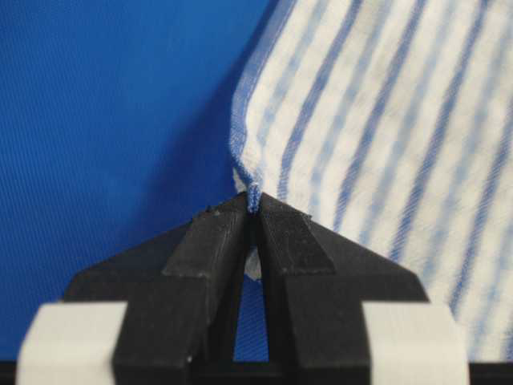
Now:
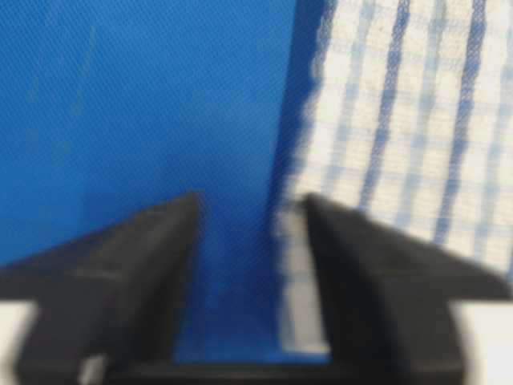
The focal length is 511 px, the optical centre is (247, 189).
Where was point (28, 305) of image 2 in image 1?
moved
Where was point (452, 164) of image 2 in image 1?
out of view
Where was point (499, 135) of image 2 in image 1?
out of view
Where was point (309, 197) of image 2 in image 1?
moved
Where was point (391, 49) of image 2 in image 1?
out of view
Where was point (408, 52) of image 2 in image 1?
out of view
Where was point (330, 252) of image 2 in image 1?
on the gripper
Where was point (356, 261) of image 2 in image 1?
on the gripper
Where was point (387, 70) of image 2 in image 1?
out of view
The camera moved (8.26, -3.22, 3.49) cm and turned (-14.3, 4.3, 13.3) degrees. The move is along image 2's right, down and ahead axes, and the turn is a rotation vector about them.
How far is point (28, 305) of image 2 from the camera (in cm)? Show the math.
Same point in image 1: it moved, so can't triangulate
Depth ~ 9.0 cm
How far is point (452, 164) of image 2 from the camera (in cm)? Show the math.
Same point in image 1: out of view, so can't triangulate
Depth ~ 16.6 cm
